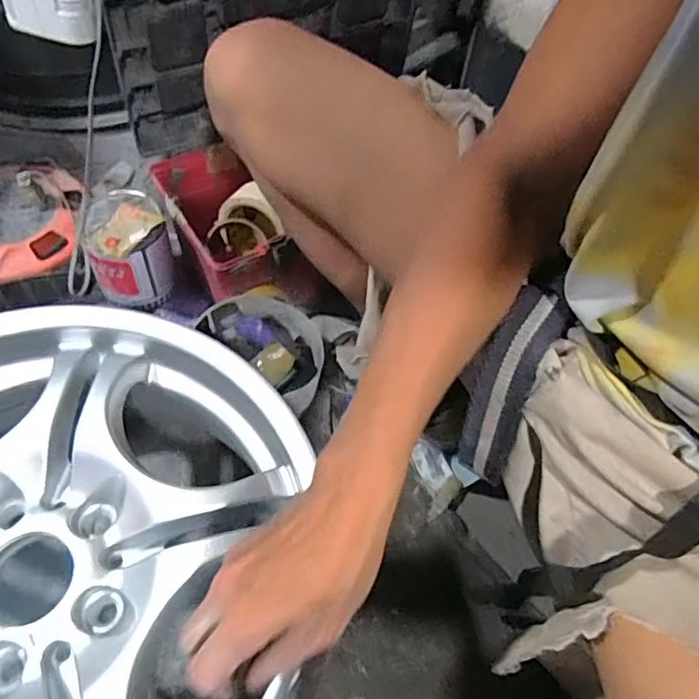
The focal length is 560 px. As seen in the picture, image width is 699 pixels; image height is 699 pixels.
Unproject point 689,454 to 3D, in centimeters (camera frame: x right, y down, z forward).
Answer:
(20.3, 6.3, 33.3)

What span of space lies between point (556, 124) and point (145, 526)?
0.399m

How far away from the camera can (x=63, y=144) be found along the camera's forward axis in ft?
2.989

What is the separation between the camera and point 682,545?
0.329 m

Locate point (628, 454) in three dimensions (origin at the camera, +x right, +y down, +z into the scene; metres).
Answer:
(0.174, 0.066, 0.347)

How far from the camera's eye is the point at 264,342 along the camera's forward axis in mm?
719

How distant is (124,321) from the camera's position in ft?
1.706

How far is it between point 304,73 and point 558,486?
37.4 centimetres

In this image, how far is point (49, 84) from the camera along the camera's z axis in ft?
2.817

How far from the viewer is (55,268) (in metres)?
0.702

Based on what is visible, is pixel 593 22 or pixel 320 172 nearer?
pixel 593 22

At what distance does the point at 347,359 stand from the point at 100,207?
38.0cm

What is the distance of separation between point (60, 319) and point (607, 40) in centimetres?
47.7

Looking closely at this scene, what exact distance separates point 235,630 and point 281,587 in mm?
34

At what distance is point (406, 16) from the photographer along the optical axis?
77.5 centimetres

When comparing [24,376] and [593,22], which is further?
[24,376]

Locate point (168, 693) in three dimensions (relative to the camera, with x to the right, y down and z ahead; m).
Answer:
(-0.174, 0.331, 0.536)

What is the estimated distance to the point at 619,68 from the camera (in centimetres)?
24.9

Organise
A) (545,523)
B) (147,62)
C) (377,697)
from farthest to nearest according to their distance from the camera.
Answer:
(147,62) → (377,697) → (545,523)

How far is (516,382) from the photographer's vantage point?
1.267 ft

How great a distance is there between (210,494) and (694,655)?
33.8 centimetres

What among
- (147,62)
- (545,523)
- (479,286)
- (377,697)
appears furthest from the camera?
(147,62)

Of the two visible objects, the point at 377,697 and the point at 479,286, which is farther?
the point at 377,697
